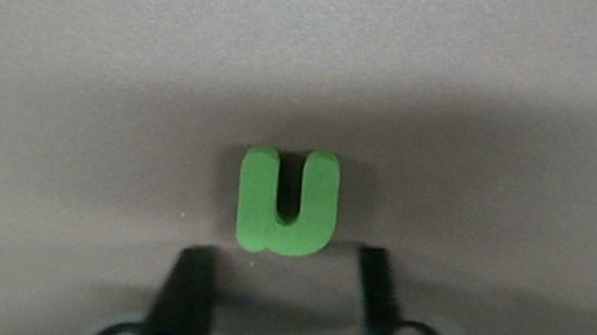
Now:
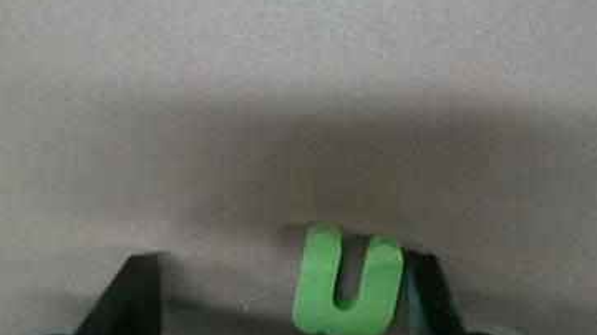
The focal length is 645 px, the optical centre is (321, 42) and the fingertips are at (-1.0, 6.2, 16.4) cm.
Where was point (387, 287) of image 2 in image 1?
[325, 199]
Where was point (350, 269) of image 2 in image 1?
[290, 186]
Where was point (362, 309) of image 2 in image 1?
[303, 223]
